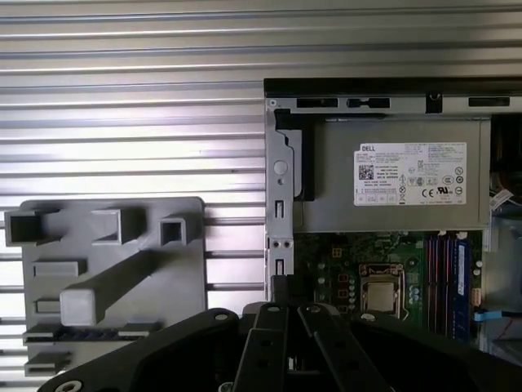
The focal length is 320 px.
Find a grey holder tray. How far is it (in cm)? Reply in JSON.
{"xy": [115, 267], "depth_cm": 30.6}
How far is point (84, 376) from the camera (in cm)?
7.8
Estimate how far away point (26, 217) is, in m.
0.362
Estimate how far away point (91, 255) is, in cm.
37.7
